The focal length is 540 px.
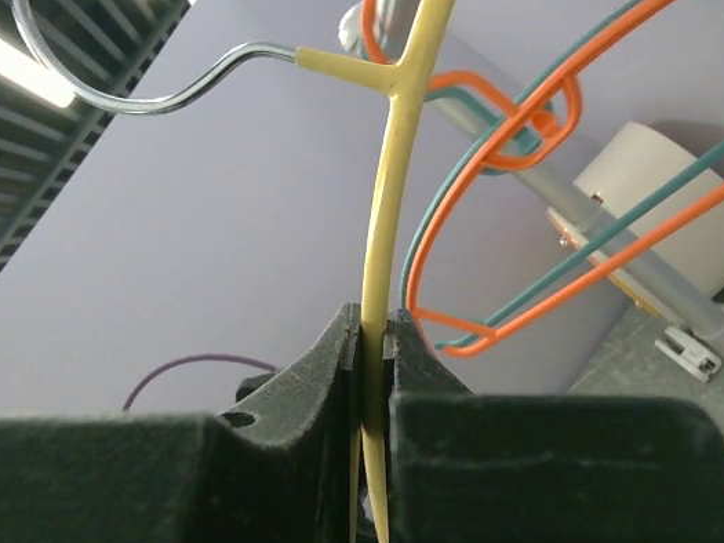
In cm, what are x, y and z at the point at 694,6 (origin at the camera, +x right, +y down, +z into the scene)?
(31.3, -25.0, 47.5)

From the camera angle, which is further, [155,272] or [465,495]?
[155,272]

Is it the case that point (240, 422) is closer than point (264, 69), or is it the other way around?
point (240, 422)

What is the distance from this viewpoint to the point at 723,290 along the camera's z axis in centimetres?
72.1

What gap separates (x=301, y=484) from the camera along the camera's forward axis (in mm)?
63

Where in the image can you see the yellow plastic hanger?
[393,87]

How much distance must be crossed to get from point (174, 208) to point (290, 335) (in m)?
0.274

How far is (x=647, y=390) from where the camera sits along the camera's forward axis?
74.2 cm

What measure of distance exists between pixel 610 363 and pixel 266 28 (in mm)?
767

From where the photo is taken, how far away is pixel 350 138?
87.6 cm

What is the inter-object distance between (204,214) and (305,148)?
19.2 cm

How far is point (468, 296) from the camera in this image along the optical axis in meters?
0.918

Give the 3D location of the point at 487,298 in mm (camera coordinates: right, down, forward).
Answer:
(216, 46, 920)

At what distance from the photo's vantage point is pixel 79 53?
2927mm

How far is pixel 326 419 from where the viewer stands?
83 millimetres

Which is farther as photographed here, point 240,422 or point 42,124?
point 42,124

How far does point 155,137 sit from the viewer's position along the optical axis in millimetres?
864

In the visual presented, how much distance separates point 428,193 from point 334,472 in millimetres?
827
